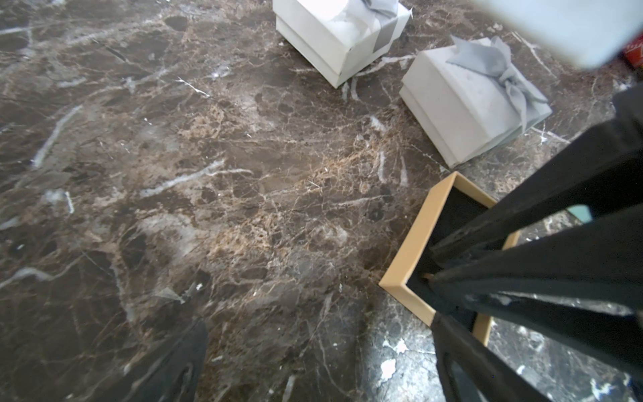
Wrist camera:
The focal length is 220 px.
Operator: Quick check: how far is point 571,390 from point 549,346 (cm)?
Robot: about 2.2 cm
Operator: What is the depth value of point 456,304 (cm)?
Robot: about 11.3 cm
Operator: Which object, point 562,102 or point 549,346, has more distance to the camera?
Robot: point 562,102
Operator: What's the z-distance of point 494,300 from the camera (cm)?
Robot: about 9.9 cm
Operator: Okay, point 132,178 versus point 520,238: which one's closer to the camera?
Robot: point 132,178
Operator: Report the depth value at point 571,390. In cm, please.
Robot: about 13.0 cm
